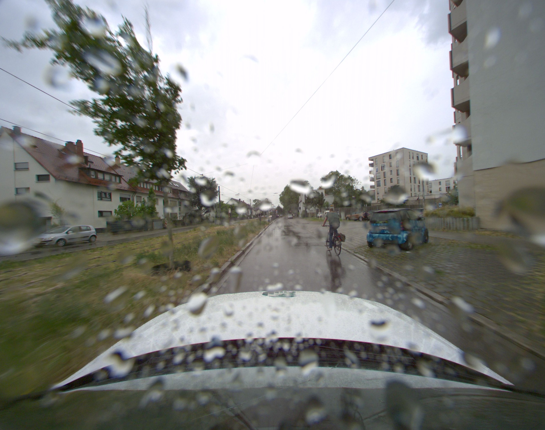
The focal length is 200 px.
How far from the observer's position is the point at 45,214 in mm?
22561

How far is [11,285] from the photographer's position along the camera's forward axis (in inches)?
219

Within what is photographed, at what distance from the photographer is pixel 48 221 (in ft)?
74.3

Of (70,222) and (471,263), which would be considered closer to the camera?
(471,263)

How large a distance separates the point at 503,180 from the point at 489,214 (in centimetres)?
174

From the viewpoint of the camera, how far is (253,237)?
1317 centimetres

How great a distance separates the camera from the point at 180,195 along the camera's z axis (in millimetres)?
51126

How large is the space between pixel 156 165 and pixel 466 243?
10613 millimetres

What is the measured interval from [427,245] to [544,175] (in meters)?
6.59

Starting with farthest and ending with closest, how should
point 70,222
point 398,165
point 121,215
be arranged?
1. point 398,165
2. point 121,215
3. point 70,222

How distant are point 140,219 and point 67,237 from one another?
668 inches

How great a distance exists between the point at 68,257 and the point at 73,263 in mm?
2893

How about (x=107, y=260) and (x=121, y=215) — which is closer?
(x=107, y=260)

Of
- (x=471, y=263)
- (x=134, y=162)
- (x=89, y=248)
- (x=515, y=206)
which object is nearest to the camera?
(x=134, y=162)

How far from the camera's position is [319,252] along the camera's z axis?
26.3 feet

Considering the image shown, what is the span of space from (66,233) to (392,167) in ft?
272

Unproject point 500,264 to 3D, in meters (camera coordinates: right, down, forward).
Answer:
(5.49, 1.22, 4.99)

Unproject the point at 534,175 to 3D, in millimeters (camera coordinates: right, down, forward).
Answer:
(11603, -1693, 9156)

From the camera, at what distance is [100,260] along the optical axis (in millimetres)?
8579

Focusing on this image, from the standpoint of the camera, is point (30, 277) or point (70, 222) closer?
point (30, 277)

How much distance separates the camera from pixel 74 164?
2715 centimetres

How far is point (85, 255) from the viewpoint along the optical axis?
33.4 feet

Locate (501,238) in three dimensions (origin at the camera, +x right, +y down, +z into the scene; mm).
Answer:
(8904, 960, 8071)
